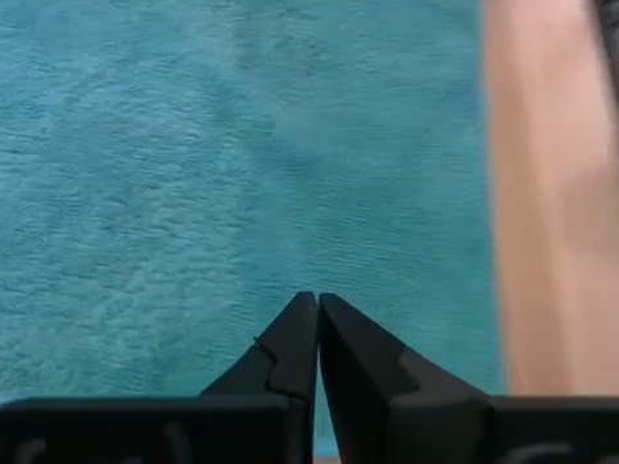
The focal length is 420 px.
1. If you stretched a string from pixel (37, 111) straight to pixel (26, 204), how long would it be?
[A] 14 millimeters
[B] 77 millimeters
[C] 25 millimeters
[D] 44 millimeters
D
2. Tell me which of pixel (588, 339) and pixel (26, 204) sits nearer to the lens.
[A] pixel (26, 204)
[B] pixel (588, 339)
A
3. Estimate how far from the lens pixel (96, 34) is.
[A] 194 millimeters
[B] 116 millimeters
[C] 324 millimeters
A
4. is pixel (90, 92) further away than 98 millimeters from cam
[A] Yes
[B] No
A
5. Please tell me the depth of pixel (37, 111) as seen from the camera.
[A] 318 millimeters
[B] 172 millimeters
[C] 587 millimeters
B
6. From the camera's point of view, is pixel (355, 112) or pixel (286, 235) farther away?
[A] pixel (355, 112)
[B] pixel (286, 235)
A
